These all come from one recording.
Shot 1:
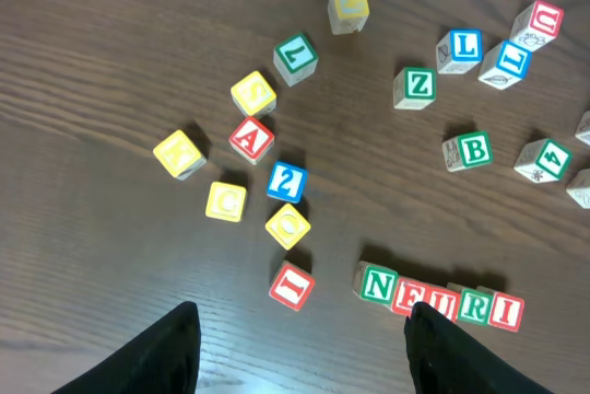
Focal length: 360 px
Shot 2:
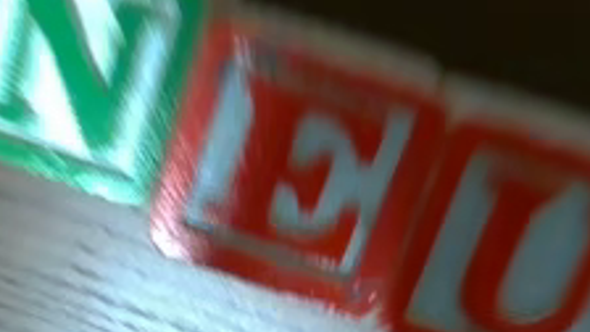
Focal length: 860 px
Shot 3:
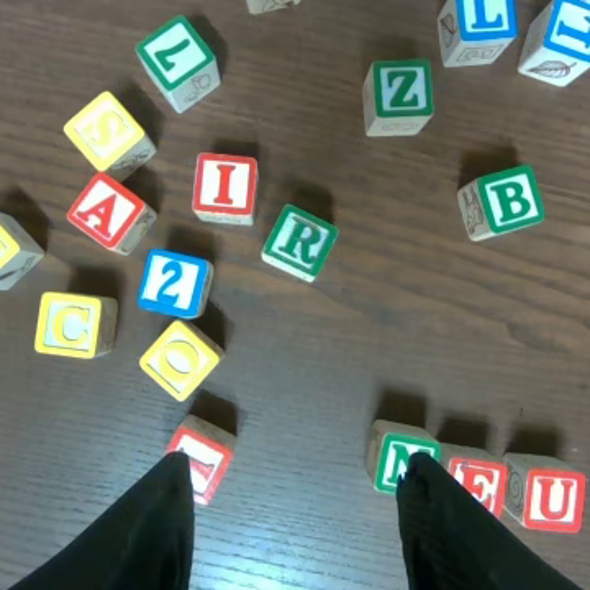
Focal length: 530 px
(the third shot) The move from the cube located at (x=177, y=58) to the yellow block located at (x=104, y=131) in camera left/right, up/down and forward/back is 3.6 cm left, 3.7 cm down and 0.2 cm back.
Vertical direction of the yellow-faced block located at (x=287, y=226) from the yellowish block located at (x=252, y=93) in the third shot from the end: down
